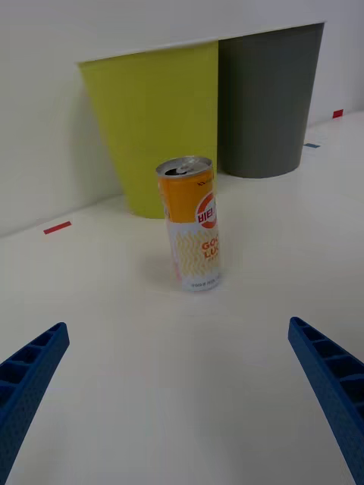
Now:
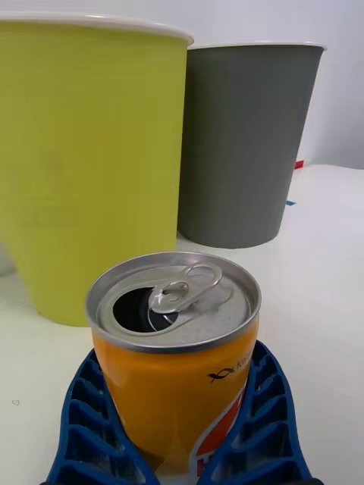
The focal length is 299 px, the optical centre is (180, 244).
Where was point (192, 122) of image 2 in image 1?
[227, 88]
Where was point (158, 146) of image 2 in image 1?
[201, 106]
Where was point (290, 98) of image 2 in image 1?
[294, 64]
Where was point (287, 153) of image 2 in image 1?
[298, 104]
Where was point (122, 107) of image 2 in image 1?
[180, 87]
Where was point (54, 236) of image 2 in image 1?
[146, 161]
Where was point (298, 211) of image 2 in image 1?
[320, 152]
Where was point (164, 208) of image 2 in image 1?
[206, 144]
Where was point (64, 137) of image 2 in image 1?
[151, 105]
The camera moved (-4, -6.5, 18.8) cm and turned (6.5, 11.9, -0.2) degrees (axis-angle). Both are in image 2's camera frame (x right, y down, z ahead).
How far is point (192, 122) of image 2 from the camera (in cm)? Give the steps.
In image 1: (227, 88)
Lens distortion: small
With the camera's turn undone = (227, 88) rotated by (-6.5, -11.9, 0.2) degrees = (164, 130)
Parallax in x = 164 − 192 = -28 px
Pixels from centre = 164 − 180 = -16 px
Depth = (focal length × move right − pixels from centre × move ahead) ÷ parallax = (299 × (-4) − (-16) × 18.8) ÷ (-28) = (-1196 − (-300.8)) ÷ (-28) = -895.2 ÷ (-28) = 32.0 cm
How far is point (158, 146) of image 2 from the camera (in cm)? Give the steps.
In image 1: (201, 106)
Lens distortion: small
With the camera's turn undone = (201, 106) rotated by (-6.5, -11.9, 0.2) degrees = (139, 145)
Parallax in x = 139 − 158 = -19 px
Pixels from centre = 139 − 180 = -41 px
Depth = (focal length × move right − pixels from centre × move ahead) ÷ parallax = (299 × (-4) − (-41) × 18.8) ÷ (-19) = (-1196 − (-770.8)) ÷ (-19) = -425.2 ÷ (-19) = 22.4 cm
